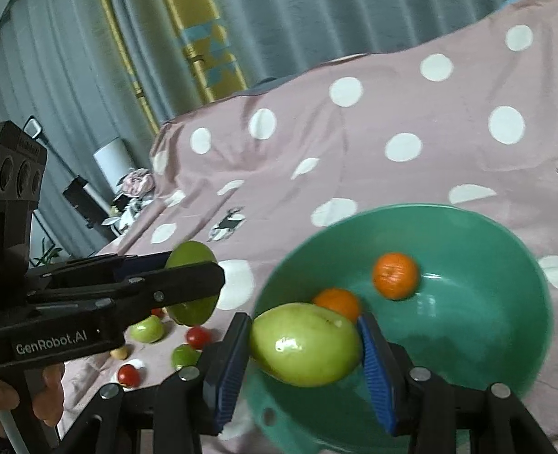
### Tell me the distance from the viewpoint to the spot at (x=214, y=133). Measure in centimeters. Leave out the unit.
67.6

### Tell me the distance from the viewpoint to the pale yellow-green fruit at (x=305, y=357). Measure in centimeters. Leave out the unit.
9.1

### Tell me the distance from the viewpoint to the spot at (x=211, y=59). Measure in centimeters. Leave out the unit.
94.7

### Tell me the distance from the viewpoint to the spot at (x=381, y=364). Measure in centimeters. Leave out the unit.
7.7

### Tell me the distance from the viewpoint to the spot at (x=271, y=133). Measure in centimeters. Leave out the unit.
61.2

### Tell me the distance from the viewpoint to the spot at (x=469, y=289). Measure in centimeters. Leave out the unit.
19.8

